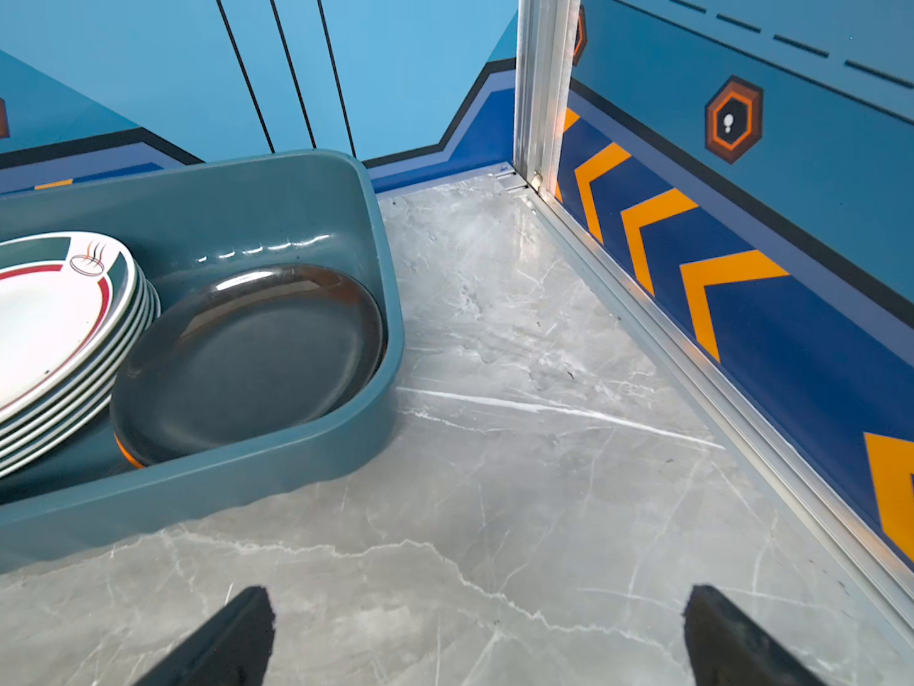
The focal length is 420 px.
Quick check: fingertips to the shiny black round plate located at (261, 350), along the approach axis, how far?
181mm
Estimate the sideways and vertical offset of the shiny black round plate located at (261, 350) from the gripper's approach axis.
131mm left, then 24mm down
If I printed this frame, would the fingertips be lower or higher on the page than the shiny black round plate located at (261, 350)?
lower
